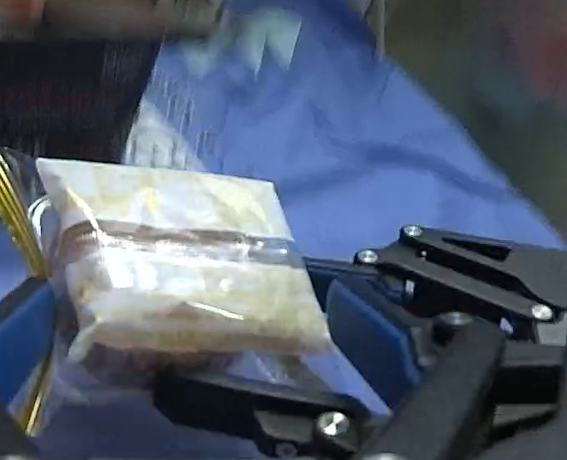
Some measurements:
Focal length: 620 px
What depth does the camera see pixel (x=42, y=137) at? about 24.3 centimeters
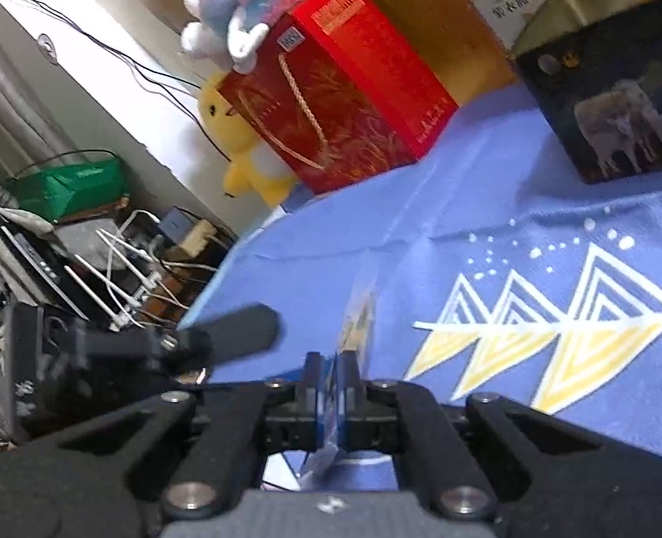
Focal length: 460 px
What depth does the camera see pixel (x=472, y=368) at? about 19.9 centimeters
